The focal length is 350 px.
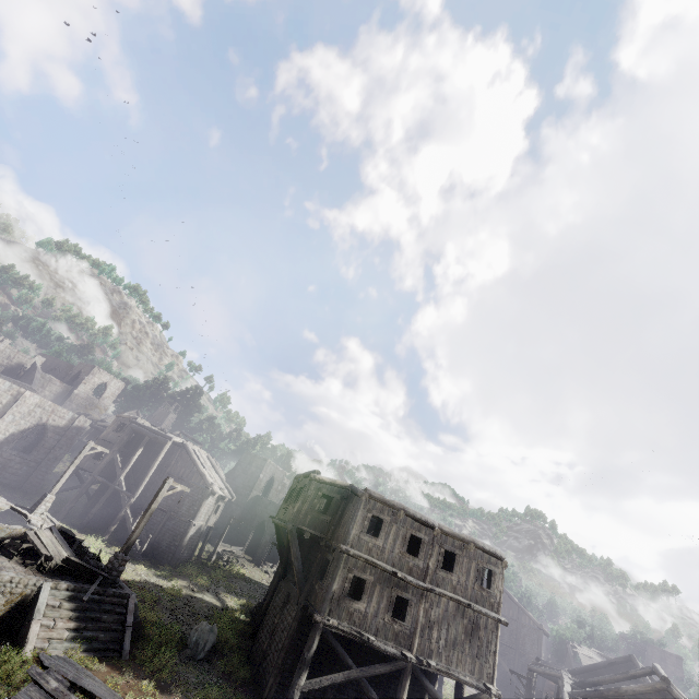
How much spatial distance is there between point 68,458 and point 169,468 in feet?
71.8

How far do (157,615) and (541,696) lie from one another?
48169mm

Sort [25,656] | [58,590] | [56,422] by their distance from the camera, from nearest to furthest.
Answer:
[25,656] → [58,590] → [56,422]

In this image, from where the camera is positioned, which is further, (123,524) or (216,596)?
(123,524)

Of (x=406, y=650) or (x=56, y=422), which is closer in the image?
(x=406, y=650)

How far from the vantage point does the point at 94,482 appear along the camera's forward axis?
3447 centimetres

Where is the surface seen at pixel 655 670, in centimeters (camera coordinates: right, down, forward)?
(1845, 1930, 2105)

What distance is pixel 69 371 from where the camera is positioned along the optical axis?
2547 inches

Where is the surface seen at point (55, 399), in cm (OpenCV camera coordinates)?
(-4566, 771, 5422)

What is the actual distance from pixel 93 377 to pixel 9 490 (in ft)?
100

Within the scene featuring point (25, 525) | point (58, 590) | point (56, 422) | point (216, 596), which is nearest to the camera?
point (58, 590)

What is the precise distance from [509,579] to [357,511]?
250 feet

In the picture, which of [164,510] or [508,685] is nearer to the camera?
[164,510]

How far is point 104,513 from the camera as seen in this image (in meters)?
31.7

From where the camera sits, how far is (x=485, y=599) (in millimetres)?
18094

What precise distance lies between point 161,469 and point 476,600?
29319 millimetres

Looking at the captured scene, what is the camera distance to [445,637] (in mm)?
16562

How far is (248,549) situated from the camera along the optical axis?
148 feet

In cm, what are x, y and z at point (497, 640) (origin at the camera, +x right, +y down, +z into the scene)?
(740, 1455, 1747)

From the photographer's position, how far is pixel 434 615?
16.8 m

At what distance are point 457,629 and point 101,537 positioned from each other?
1135 inches

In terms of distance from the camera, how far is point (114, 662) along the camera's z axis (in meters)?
13.1

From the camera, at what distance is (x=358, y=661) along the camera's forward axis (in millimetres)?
16891
